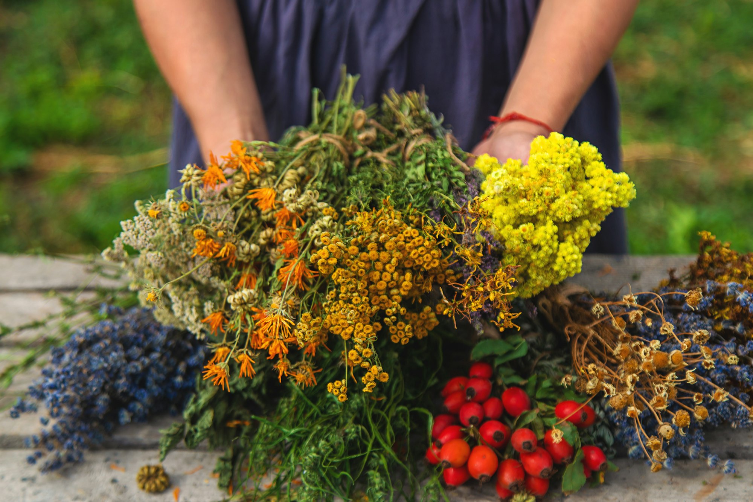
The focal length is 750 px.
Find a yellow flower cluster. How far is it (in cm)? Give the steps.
Position in the image: (378, 285)
Edge pixels: (348, 363), (412, 212)
Apparent size = sqrt((412 - 348)^2 + (363 - 212)^2) = 164 px
Actual size ≈ 13.7 cm
Depth = focal length * actual size / apparent size = 750 * 13.7 / 164 = 62.7 cm
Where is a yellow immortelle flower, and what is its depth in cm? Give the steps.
Position in the image: (549, 206)
Edge pixels: (516, 289), (590, 145)
Apparent size = sqrt((590 - 516)^2 + (289 - 145)^2) = 162 px
Actual size ≈ 13.7 cm
Depth = focal length * actual size / apparent size = 750 * 13.7 / 162 = 63.4 cm
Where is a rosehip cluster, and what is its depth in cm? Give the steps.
Position in the image: (495, 435)
Edge pixels: (433, 420), (605, 462)
Apparent size = sqrt((605 - 433)^2 + (462 - 420)^2) = 177 px
Actual size ≈ 15.6 cm
Depth = focal length * actual size / apparent size = 750 * 15.6 / 177 = 66.1 cm
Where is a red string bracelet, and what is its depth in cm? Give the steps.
Position in the image: (512, 118)
Edge pixels: (488, 126), (552, 129)
Apparent size = sqrt((552 - 488)^2 + (129 - 126)^2) = 64 px
Actual size ≈ 6.5 cm
Depth = focal length * actual size / apparent size = 750 * 6.5 / 64 = 76.2 cm
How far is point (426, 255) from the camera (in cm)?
61.7
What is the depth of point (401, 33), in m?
0.837
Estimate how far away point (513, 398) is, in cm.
68.0
